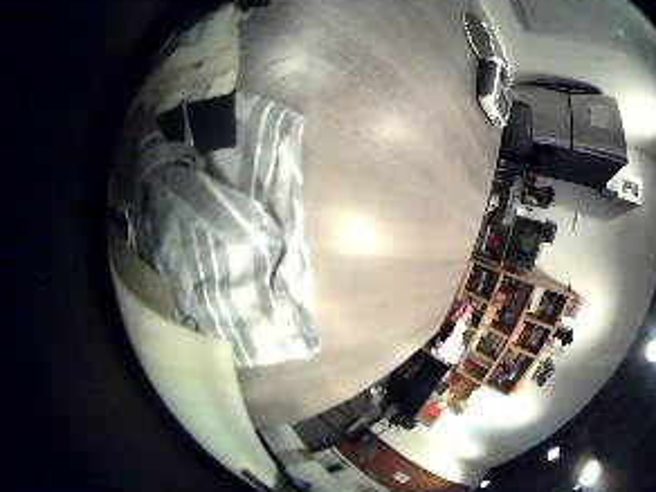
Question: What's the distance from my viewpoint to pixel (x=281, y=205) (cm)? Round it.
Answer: 14 cm

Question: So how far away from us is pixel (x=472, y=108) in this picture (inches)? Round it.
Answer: 7 in

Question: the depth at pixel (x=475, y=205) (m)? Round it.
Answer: 0.31 m

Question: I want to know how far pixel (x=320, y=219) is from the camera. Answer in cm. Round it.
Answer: 17 cm

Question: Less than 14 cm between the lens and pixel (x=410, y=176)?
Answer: no

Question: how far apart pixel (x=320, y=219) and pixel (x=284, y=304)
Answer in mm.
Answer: 83 mm

